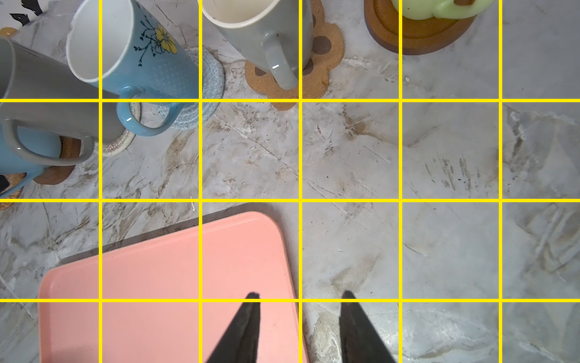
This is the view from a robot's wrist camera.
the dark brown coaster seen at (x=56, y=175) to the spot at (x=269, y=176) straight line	350mm
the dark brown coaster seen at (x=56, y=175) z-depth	374mm
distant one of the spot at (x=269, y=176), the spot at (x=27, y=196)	the spot at (x=27, y=196)
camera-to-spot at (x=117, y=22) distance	231mm
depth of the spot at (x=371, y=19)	229mm
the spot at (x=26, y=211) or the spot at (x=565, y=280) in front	the spot at (x=565, y=280)
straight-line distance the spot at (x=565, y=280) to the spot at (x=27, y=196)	692mm
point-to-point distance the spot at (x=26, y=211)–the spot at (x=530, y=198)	669mm
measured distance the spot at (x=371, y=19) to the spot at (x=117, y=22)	253mm
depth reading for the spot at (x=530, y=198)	186mm
